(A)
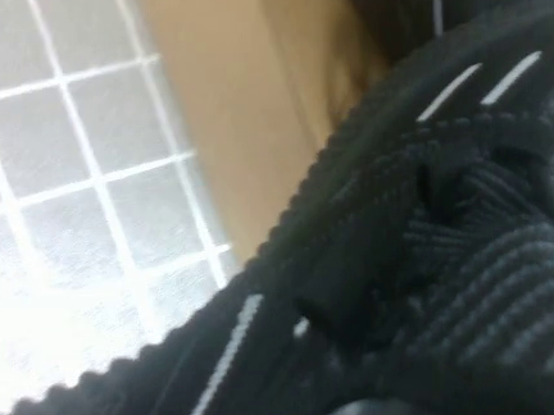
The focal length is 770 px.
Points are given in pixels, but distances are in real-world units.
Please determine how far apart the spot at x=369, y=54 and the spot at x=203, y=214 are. approximately 12.8 cm
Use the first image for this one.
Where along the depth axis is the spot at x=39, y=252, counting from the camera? approximately 34.3 cm
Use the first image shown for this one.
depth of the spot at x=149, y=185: approximately 36.7 cm
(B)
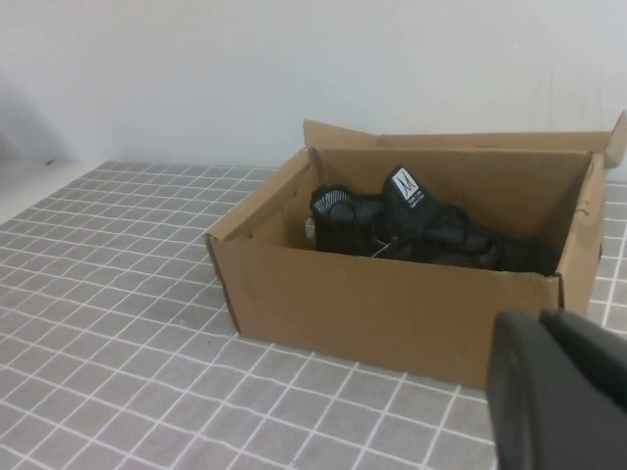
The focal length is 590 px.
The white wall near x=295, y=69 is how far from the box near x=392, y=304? approximately 50.9 cm
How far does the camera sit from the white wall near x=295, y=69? approximately 88.5 cm
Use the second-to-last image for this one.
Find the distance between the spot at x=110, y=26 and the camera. approximately 37.4 cm
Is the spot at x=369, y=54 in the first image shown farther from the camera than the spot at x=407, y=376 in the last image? no
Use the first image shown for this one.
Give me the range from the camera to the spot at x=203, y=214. approximately 37.3 cm
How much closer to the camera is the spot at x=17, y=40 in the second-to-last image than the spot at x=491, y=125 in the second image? 43.1 cm
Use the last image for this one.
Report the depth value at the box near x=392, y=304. approximately 49.3 cm
